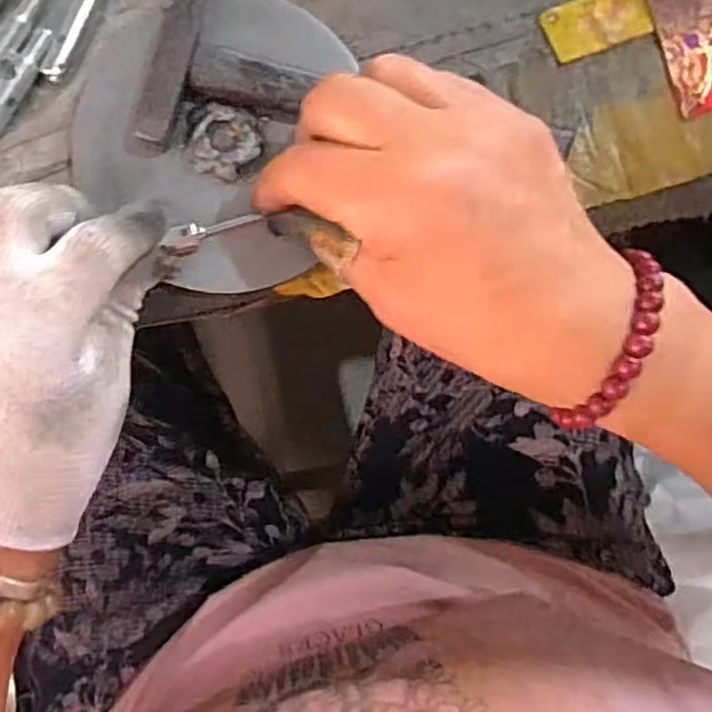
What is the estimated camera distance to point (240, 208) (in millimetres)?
293

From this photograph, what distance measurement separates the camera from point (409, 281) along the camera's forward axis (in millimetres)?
238

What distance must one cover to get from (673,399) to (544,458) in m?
0.240

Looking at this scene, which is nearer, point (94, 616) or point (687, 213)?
point (687, 213)

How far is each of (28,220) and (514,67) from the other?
0.217 metres

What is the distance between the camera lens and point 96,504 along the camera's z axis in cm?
45.7

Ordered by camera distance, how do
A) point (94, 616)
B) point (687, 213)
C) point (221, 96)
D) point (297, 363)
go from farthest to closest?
1. point (297, 363)
2. point (94, 616)
3. point (687, 213)
4. point (221, 96)

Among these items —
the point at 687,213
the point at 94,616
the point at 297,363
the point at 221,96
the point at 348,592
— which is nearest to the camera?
the point at 221,96

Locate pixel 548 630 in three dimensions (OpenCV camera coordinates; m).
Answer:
(0.084, 0.124, 0.339)

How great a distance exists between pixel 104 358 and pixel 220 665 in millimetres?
216

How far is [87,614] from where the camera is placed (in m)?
0.450

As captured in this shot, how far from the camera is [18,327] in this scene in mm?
227

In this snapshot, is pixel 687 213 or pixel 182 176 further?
pixel 687 213

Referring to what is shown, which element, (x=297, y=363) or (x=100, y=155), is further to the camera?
(x=297, y=363)

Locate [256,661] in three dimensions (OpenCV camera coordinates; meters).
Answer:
(-0.057, 0.168, 0.389)

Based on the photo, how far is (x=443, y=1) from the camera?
0.315 m

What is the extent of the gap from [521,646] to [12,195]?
279 millimetres

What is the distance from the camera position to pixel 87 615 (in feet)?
1.476

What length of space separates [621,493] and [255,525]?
0.811 ft

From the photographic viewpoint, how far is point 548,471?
1.584 feet

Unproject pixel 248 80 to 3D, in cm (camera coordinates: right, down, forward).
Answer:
(-4.5, -11.3, 28.0)

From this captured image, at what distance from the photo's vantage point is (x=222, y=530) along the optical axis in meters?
0.476

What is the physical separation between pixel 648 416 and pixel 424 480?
26.0 cm
